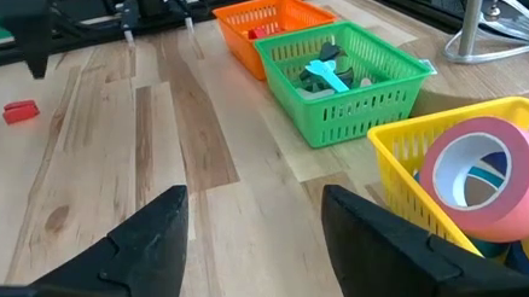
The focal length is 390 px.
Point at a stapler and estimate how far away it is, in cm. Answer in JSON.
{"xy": [21, 111], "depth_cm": 47.7}
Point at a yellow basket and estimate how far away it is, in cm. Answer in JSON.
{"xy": [410, 157], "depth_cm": 26.9}
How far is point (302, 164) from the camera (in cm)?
33.1
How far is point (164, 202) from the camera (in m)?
0.093
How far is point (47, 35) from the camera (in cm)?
41.8
